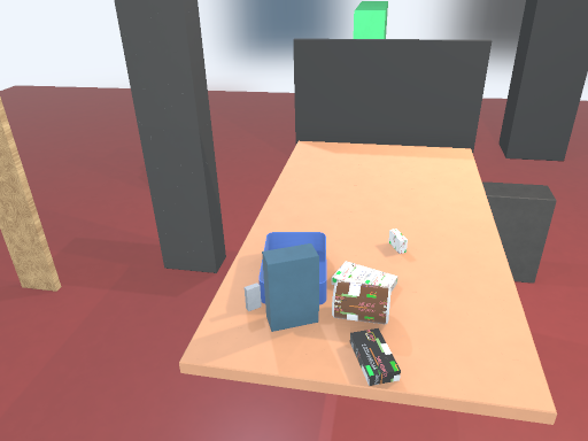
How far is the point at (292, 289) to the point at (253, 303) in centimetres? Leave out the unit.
12.6
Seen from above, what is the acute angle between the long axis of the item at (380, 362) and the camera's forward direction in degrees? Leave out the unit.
11
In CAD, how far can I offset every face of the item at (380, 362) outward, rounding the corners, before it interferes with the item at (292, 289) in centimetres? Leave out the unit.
8.1
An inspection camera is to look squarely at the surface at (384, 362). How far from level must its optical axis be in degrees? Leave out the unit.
90
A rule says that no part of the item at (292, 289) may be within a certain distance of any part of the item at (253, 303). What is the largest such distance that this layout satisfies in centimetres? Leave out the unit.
3.3
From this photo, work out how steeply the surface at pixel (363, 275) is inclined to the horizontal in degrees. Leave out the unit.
0
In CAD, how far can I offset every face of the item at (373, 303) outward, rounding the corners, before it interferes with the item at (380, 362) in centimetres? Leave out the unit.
2.0
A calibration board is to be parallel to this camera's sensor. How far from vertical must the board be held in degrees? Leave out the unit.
29
